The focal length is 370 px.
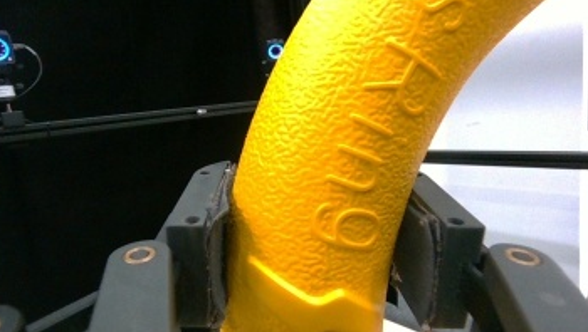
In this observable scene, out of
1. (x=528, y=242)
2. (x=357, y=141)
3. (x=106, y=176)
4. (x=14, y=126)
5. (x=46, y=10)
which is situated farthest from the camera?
(x=528, y=242)

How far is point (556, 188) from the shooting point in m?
1.414

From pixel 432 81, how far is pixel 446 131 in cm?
170.7

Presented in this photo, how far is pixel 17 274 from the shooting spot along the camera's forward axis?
92.3 cm

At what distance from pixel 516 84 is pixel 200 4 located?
1197mm

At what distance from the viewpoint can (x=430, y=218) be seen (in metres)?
0.077

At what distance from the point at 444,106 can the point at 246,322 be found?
0.062m

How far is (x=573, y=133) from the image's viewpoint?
133.8 cm

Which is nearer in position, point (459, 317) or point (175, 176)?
point (459, 317)

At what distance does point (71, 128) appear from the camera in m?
0.912

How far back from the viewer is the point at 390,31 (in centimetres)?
6.8

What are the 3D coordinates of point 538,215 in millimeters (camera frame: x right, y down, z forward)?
(964, 197, 1480)

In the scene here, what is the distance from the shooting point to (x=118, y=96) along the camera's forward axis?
1056 mm

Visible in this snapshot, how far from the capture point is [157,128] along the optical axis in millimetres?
1129

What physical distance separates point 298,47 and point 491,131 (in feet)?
5.430

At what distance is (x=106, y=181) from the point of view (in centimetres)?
105.2

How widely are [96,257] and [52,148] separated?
34.5 cm

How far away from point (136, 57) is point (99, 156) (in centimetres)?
32.0

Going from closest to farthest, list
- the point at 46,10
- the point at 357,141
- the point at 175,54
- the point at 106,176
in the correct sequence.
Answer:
the point at 357,141, the point at 46,10, the point at 106,176, the point at 175,54

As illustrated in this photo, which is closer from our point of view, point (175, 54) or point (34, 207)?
point (34, 207)

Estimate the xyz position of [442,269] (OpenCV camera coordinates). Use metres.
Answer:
(0.029, 0.021, 0.074)

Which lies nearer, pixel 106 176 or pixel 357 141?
pixel 357 141

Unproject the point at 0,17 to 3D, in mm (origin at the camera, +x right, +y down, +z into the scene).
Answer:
(-705, -358, 842)
